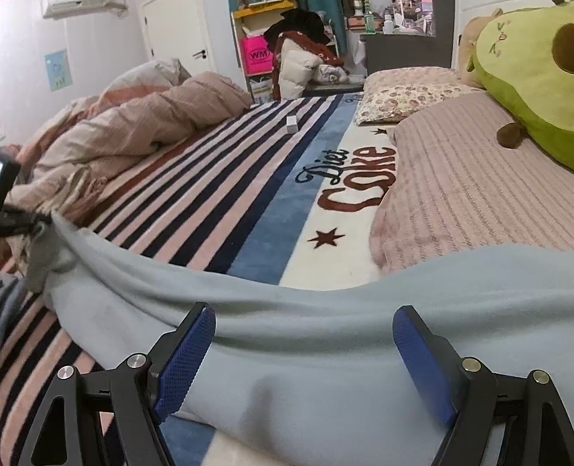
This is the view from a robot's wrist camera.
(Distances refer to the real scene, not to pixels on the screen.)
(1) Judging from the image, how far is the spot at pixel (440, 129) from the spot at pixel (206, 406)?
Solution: 41.7 cm.
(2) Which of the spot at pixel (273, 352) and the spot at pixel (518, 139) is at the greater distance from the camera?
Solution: The spot at pixel (518, 139).
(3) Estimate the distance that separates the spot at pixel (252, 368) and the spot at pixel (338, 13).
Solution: 286.6 cm.
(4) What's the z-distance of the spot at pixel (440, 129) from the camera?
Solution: 32.2 cm.
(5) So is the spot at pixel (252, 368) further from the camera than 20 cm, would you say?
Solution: No.
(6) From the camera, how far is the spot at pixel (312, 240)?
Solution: 31.3 cm.
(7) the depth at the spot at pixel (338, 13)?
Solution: 194.5 cm.
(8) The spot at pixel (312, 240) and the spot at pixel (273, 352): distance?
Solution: 16.3 cm.
